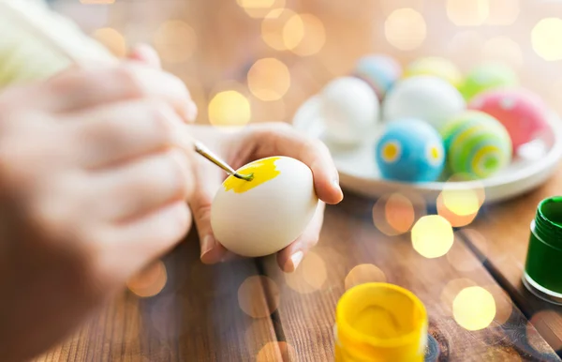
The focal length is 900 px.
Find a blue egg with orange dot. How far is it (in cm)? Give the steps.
Pixel: (410, 152)
Endpoints: (376, 145), (444, 158)
Apparent size = sqrt((444 - 376)^2 + (158 - 145)^2) = 69 px
Real size ≈ 4.3 cm
Depth = focal length * real size / apparent size = 900 * 4.3 / 69 = 56.1 cm
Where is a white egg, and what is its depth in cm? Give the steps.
Pixel: (264, 206)
Endpoints: (218, 241), (311, 171)
Apparent size = sqrt((311 - 218)^2 + (241 - 171)^2) = 116 px
Real size ≈ 5.7 cm
Depth = focal length * real size / apparent size = 900 * 5.7 / 116 = 44.2 cm
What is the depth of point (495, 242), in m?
0.507
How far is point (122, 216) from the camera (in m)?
0.350
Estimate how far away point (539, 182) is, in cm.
54.9
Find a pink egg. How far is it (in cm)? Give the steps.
Pixel: (514, 113)
Endpoints: (478, 95), (547, 128)
Apparent size = sqrt((547 - 478)^2 + (128 - 95)^2) = 76 px
Real size ≈ 5.1 cm
Depth = focal length * real size / apparent size = 900 * 5.1 / 76 = 60.4 cm
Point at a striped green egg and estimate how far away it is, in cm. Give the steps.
Pixel: (476, 144)
Endpoints: (447, 123), (505, 166)
Apparent size = sqrt((505 - 447)^2 + (166 - 123)^2) = 72 px
Real size ≈ 4.5 cm
Depth = focal length * real size / apparent size = 900 * 4.5 / 72 = 56.2 cm
